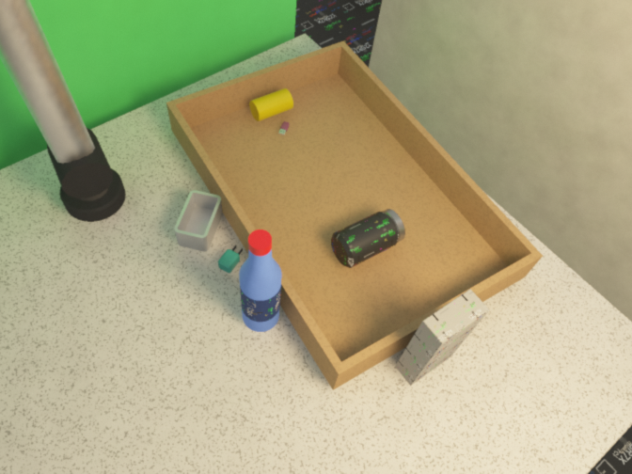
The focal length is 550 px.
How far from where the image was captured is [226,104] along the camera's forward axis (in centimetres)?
109.0

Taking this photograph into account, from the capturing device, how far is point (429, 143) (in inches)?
40.15

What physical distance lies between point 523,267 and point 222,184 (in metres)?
0.51

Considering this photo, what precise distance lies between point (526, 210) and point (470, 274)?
498 millimetres

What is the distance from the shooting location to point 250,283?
0.74 m

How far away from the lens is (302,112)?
1132mm

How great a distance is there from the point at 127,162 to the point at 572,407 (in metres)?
0.87

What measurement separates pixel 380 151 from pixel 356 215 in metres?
0.17

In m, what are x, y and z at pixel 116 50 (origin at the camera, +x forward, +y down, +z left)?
(1.038, -0.359, 0.384)

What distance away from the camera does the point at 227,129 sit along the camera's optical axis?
3.577ft

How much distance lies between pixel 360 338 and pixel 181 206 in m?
0.40

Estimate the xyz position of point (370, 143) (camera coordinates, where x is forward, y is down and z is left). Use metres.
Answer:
(1.101, -0.188, -0.109)

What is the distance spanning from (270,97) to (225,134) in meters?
0.12

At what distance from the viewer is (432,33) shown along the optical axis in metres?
1.32

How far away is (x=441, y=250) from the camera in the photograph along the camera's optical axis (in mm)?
976

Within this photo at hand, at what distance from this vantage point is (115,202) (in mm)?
944

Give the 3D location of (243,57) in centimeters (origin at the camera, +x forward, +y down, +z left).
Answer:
(127.5, -42.0, 17.1)

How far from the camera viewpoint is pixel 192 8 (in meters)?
1.08
